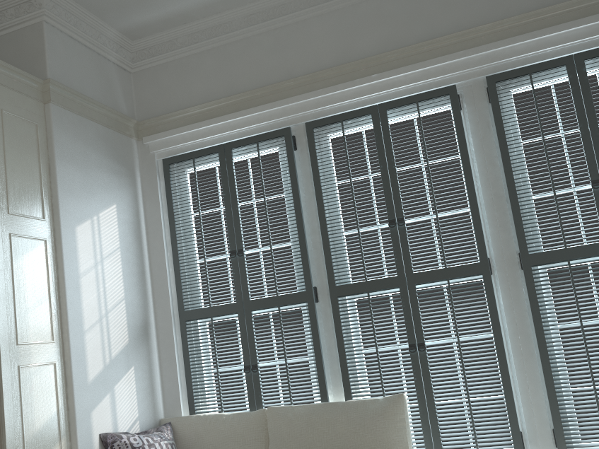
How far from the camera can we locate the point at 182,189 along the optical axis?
3.95 m

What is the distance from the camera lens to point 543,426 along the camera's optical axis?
3.07 metres

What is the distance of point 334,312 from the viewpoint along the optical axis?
11.3 ft

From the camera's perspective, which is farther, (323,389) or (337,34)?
(337,34)

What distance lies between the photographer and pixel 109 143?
3.74m

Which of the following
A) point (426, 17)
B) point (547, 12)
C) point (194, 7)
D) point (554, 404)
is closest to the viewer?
point (554, 404)

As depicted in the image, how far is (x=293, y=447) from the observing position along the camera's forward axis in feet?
10.7

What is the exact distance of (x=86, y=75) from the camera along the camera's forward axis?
366 centimetres

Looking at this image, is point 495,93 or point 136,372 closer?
point 495,93

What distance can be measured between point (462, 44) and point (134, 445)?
2.73m

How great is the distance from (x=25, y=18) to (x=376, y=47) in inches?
75.5

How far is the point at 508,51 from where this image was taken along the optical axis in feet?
10.9

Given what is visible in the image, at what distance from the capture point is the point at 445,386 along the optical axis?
321 centimetres

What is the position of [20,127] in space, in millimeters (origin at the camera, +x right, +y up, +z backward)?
(-1377, 478, -3112)

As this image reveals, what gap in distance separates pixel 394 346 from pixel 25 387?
186 cm

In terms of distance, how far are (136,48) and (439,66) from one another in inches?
76.7

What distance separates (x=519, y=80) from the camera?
335 centimetres

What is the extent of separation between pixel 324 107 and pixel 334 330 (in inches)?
50.3

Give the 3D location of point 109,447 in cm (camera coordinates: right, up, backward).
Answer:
(-96, -113, -315)

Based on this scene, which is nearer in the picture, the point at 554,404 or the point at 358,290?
the point at 554,404

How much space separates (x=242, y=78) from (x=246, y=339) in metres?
1.57

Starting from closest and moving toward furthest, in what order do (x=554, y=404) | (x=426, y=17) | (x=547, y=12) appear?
(x=554, y=404)
(x=547, y=12)
(x=426, y=17)

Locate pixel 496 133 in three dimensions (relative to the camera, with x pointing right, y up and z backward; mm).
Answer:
(1025, 470, -3276)
